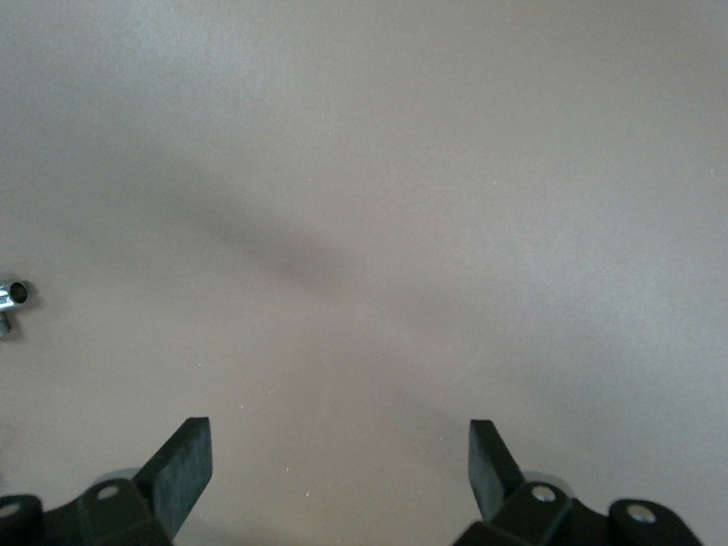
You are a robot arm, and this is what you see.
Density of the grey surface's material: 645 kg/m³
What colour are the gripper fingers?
The gripper fingers are black.
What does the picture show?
It shows a mostly empty, dull grey surface with two black gripper fingers at the bottom and shiny metal cylindrical pieces at the left edge.
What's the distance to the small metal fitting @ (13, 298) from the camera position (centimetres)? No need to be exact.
29
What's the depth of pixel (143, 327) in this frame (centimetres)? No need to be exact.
30
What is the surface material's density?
The surface material's density is 645 kg/m³.
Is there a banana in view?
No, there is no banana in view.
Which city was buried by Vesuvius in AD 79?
Pompeii was buried by the eruption of Vesuvius in AD 79.
